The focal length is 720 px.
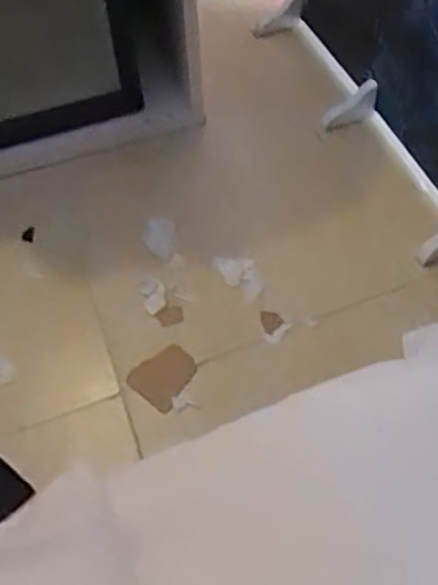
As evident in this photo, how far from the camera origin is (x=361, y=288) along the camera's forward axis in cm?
144.5

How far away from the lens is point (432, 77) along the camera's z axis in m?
1.34

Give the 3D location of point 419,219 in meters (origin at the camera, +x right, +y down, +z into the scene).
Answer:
(0.411, -0.148, 1.430)

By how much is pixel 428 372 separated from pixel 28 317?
776 millimetres

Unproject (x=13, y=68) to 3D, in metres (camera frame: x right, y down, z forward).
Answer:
(-0.399, -0.438, 1.393)

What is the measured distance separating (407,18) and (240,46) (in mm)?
498

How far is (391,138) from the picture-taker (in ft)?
4.94

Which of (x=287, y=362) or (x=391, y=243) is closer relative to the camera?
(x=287, y=362)

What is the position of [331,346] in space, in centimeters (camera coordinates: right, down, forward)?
(20.5, 9.3, 132.4)

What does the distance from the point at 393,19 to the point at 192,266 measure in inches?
25.85

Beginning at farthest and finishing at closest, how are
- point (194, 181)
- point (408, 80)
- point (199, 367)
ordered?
1. point (194, 181)
2. point (408, 80)
3. point (199, 367)

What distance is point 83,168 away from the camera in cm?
154.1

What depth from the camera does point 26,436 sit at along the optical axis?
128.8 centimetres

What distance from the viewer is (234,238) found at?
5.224 ft

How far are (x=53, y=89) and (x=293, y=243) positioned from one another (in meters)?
0.59

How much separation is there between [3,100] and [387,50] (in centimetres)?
79.7

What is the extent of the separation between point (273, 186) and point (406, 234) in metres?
0.32

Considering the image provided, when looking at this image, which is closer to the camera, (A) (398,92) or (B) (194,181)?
(A) (398,92)

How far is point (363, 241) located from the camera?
4.818 feet

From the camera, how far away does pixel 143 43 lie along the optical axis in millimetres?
1385

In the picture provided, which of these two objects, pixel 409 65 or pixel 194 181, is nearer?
pixel 409 65

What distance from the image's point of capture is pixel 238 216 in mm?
1602

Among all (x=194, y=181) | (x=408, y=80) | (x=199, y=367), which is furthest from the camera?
(x=194, y=181)
